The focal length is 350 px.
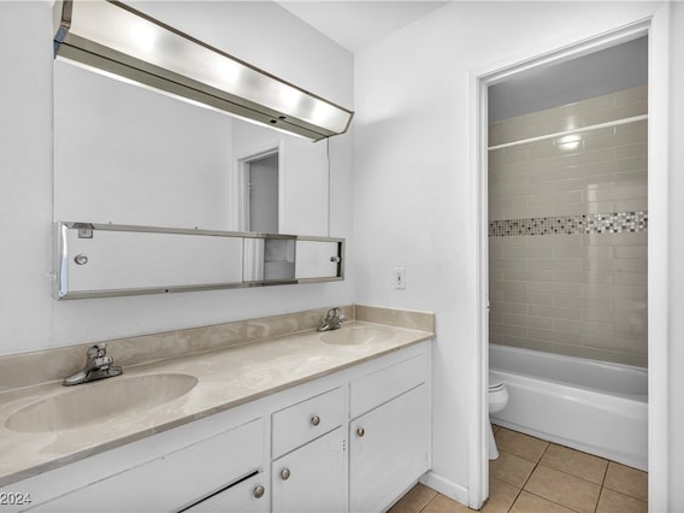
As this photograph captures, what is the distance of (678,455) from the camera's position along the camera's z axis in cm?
117

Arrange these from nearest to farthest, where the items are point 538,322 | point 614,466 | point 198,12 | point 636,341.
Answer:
point 198,12 → point 614,466 → point 636,341 → point 538,322

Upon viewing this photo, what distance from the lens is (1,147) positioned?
3.56ft

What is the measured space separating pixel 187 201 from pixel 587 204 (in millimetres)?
2776

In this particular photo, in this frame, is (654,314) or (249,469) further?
(654,314)

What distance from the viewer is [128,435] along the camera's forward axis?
31.8 inches

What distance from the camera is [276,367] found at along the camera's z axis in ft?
4.22

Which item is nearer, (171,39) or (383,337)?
(171,39)

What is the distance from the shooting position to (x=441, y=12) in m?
1.82

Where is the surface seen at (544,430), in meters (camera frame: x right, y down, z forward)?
(1.29, 1.11, 2.23)

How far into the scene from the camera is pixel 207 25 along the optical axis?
1.55m

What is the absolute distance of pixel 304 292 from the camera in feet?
6.36

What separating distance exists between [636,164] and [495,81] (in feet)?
5.08

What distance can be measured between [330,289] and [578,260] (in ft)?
6.57

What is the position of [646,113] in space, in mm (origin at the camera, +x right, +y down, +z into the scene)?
(2098, -983, 2403)

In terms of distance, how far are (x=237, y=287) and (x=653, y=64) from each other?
1794mm

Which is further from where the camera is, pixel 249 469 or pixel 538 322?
pixel 538 322

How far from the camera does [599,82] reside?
2441 mm

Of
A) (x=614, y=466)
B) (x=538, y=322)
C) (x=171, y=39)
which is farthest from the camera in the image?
(x=538, y=322)

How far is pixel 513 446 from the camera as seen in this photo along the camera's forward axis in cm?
219

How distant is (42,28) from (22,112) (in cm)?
29

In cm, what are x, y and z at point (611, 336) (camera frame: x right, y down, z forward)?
(197, 59, 256)

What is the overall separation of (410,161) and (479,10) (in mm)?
764
